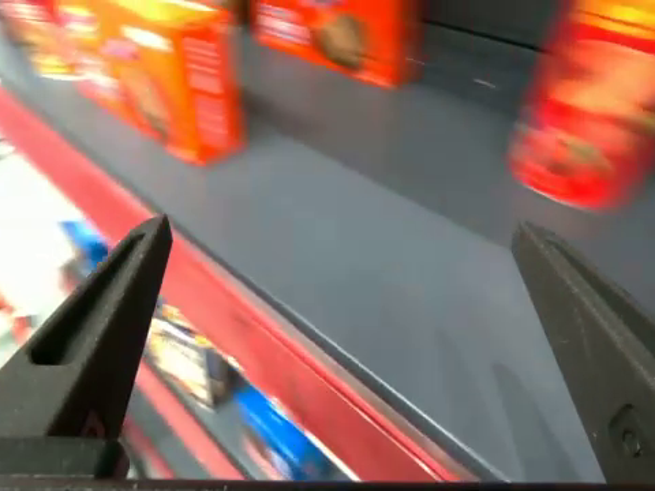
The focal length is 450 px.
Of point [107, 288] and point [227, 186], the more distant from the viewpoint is point [227, 186].
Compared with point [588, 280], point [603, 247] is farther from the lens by 0.195 meters.
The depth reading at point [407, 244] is 0.292 meters.
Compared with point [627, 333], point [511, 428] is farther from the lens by 0.125 meters.
